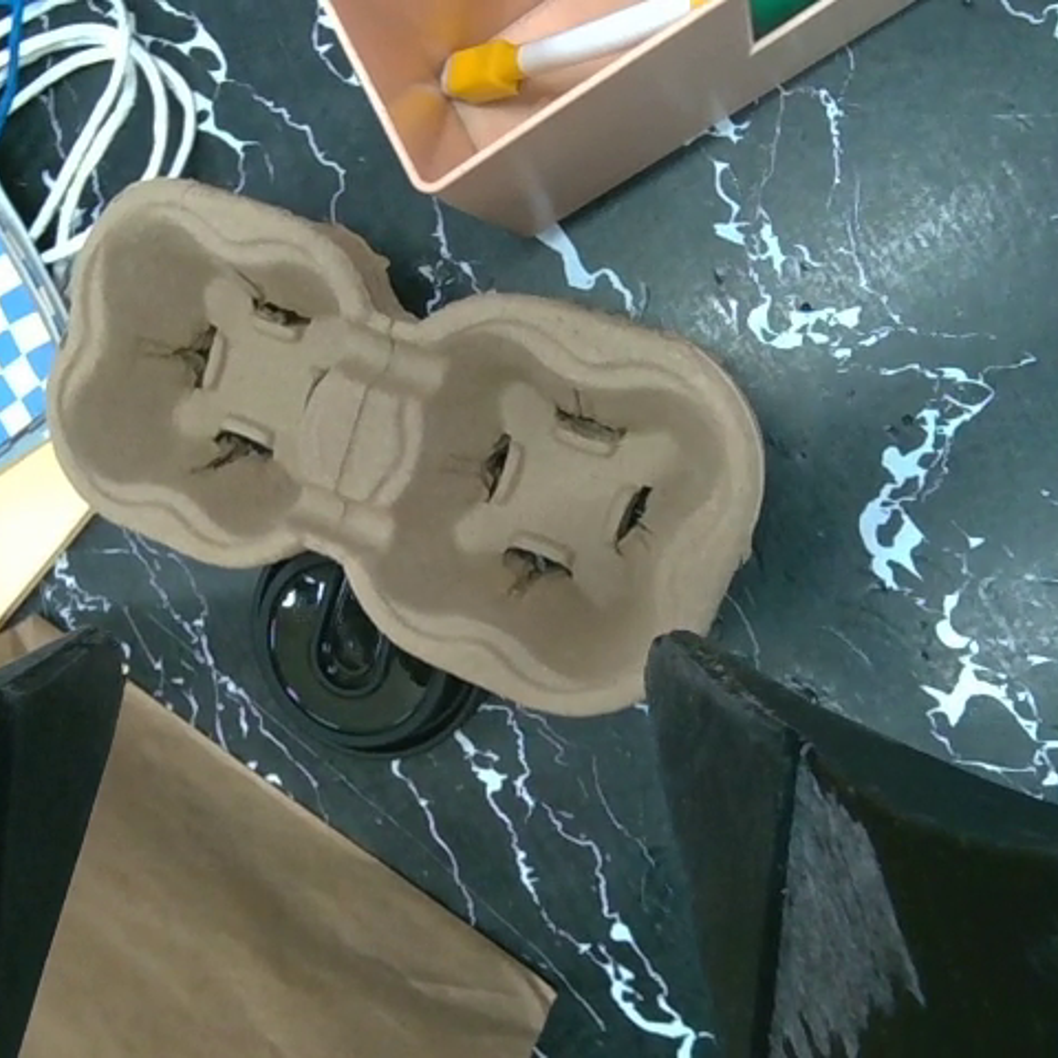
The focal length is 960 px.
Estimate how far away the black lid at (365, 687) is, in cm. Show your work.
True span ≈ 8.1 cm
Edges: (257, 590), (431, 747)
Apparent span = √((431 - 257)² + (747 - 590)²) = 234 px
Distance = focal length · true span / apparent span = 960 · 8.1 / 234 = 33.2 cm
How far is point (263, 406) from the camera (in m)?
0.324
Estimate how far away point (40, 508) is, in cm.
38.9
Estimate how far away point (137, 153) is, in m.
0.354
